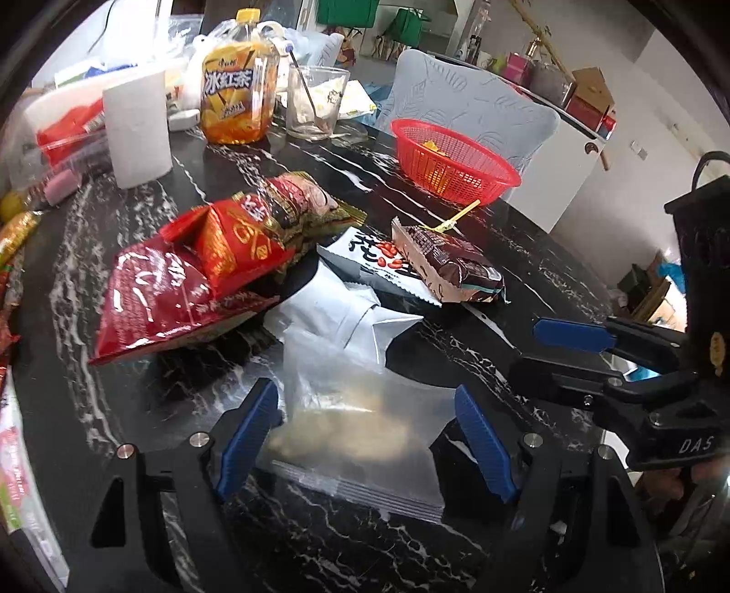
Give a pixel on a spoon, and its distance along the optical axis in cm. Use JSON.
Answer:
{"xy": [305, 85], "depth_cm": 27.1}

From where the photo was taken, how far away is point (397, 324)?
0.465ft

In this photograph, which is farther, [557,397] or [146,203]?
[146,203]

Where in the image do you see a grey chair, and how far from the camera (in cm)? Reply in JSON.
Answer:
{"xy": [470, 110], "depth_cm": 51.3}

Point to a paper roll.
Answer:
(137,123)

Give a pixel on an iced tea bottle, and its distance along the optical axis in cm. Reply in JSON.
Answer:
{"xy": [240, 87], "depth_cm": 23.2}

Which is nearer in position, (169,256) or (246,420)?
(246,420)

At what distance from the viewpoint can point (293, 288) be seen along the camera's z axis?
14.7 cm

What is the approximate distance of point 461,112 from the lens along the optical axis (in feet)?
1.72

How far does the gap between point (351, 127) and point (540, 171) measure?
134.3cm

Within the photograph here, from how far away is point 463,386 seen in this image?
0.349 ft

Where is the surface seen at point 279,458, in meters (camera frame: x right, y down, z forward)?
(-0.038, 0.068, 0.109)

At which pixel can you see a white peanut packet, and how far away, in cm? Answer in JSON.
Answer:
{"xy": [370, 256], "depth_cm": 17.1}

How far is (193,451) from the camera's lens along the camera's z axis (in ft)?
0.20

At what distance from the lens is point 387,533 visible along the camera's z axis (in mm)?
100

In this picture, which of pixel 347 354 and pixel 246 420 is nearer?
pixel 246 420

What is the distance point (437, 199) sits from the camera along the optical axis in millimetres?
299

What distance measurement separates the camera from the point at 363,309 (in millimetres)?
131

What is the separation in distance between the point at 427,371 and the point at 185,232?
15.3 cm

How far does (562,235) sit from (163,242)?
9.452ft

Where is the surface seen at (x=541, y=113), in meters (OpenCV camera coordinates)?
(0.399, -0.440, 0.421)
